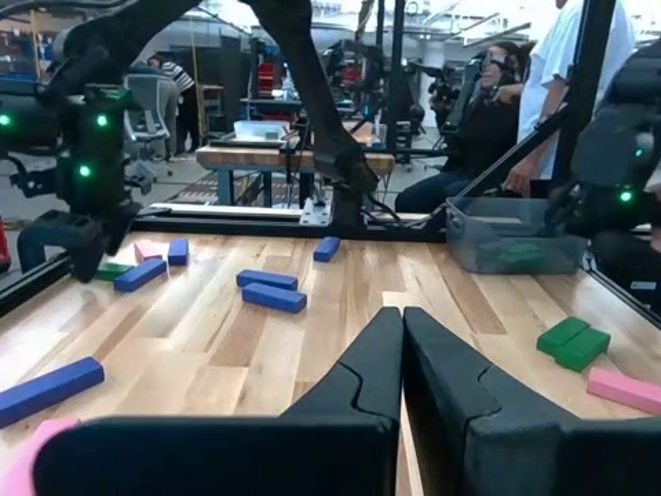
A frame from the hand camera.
If the robot grabbed the purple block at pixel <47, 390> when it meant to grab the pink block at pixel <613, 386>, did it err to the left or right?

left

If things can only be pushed rightward in the camera's view, which of the pink block at pixel <613, 386> or the purple block at pixel <47, 390> should be pushed to widen the gap between them?

the pink block

